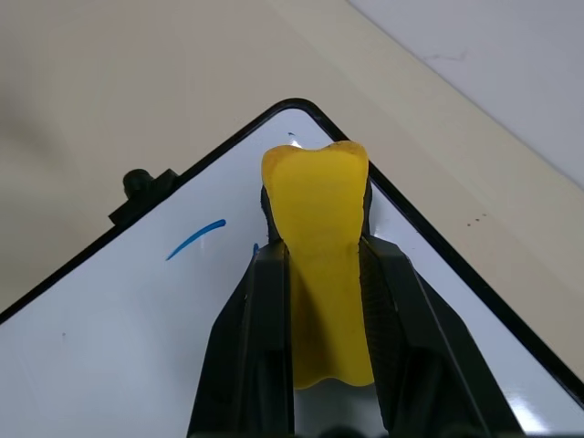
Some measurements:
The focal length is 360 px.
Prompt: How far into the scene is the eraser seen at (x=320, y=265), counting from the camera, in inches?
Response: That's 3.8 in.

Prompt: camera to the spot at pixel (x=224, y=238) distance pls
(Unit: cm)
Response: Estimated at 13.2 cm.

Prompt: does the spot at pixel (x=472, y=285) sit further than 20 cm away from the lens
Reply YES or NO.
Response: NO.

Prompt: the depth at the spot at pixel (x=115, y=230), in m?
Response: Around 0.142 m.

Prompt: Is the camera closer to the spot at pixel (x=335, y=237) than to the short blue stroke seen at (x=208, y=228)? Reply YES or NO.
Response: YES.

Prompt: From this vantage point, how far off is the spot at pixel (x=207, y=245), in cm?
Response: Its depth is about 13.3 cm.

